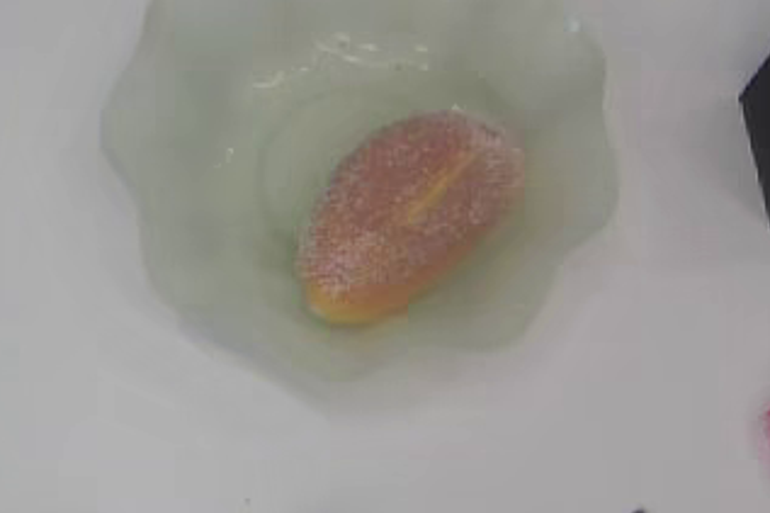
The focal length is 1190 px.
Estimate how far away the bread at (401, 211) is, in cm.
50.8
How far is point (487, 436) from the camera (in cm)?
51.6
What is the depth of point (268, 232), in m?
0.54
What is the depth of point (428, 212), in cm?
48.4
